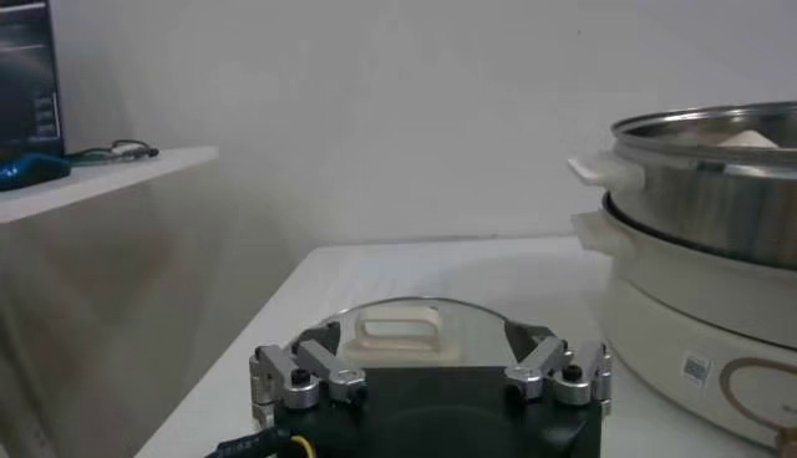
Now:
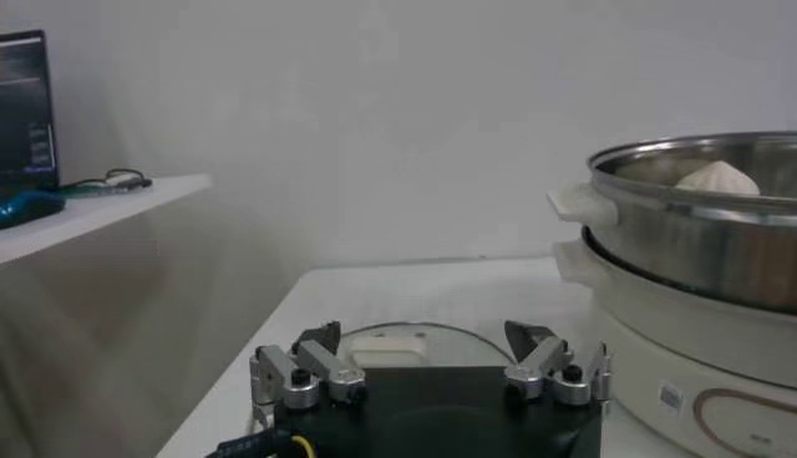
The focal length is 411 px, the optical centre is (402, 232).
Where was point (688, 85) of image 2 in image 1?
[711, 58]
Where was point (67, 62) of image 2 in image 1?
[72, 31]
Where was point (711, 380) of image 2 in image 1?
[741, 349]
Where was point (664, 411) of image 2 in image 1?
[689, 383]
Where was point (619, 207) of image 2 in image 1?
[646, 170]
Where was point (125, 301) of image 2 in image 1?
[130, 277]
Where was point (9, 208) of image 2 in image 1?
[14, 169]
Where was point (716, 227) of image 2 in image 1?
[754, 185]
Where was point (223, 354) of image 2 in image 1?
[228, 331]
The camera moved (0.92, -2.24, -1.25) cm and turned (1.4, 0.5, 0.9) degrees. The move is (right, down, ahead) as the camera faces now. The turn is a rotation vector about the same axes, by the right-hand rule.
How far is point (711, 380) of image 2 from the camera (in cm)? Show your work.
In image 1: (741, 349)
Lens distortion: small
Corrected for the turn = (741, 349) rotated by (-1.4, -0.5, -0.9) degrees = (739, 354)
Shift in x = 739 - 711 = 28 px
Pixels from centre = 739 - 402 = 337 px
Depth = (focal length * move right - pixels from centre * move ahead) / shift = (411 * 0.92 - 337 * (-1.25)) / 28 = (378.12 - (-421.25)) / 28 = 799.37 / 28 = 28.5 cm
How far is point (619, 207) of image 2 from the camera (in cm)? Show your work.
In image 1: (646, 170)
Lens distortion: small
Corrected for the turn = (646, 170) rotated by (-1.4, -0.5, -0.9) degrees = (639, 177)
Shift in y = 177 - 207 = -30 px
Pixels from centre = 177 - 232 = -55 px
Depth = (focal length * move down - pixels from centre * move ahead) / shift = (411 * (-2.24) - (-55) * (-1.25)) / (-30) = (-920.64 - 68.75) / (-30) = -989.39 / (-30) = 33.0 cm
